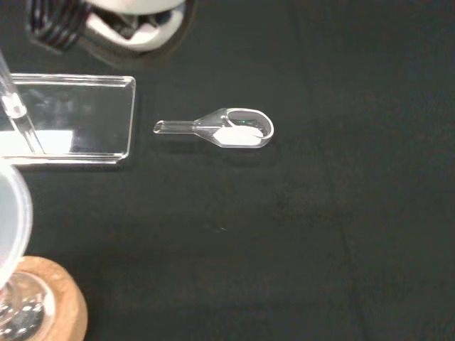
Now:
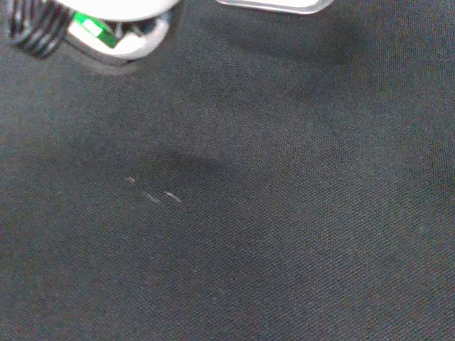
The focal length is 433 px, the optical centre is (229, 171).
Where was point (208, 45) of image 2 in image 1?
[221, 164]
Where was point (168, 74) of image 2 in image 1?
[208, 180]
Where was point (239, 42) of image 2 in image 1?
[234, 161]
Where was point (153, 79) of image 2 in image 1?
[203, 182]
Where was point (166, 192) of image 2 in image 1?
[220, 228]
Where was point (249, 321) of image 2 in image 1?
[263, 268]
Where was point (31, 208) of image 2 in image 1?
[171, 242]
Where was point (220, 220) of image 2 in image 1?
[244, 235]
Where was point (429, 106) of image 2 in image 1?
[314, 179]
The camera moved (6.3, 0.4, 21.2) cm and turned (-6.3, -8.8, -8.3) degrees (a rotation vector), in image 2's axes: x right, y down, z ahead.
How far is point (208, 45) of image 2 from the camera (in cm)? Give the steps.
Match in image 1: (221, 164)
Lens distortion: small
Corrected for the turn = (221, 164) rotated by (6.3, 8.8, 8.3) degrees = (293, 120)
Parallax in x = 293 - 208 = 85 px
Pixels from centre = 293 - 229 = 64 px
Depth = (focal length * move right - pixels from centre * move ahead) / parallax = (433 * 6.3 - 64 * 21.2) / 85 = (2727.9 - 1356.8) / 85 = 1371.1 / 85 = 16.1 cm
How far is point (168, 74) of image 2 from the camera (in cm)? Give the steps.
Match in image 1: (208, 180)
Lens distortion: small
Corrected for the turn = (208, 180) rotated by (6.3, 8.8, 8.3) degrees = (277, 134)
Parallax in x = 277 - 168 = 109 px
Pixels from centre = 277 - 229 = 48 px
Depth = (focal length * move right - pixels from centre * move ahead) / parallax = (433 * 6.3 - 48 * 21.2) / 109 = (2727.9 - 1017.6) / 109 = 1710.3 / 109 = 15.7 cm
